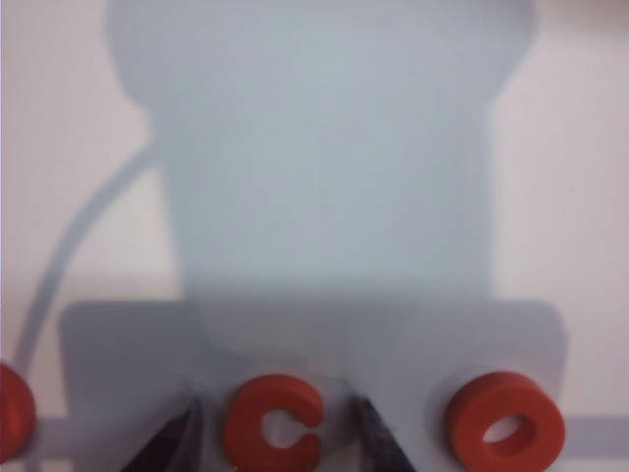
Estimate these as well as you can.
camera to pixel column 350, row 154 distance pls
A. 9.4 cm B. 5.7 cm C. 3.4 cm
A
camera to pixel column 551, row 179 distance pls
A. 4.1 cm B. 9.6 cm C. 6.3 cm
B
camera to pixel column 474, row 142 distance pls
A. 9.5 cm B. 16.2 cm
A
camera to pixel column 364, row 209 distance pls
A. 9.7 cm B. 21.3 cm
A
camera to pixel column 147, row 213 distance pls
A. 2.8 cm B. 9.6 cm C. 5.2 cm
B
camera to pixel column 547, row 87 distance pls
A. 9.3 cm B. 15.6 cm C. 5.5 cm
A
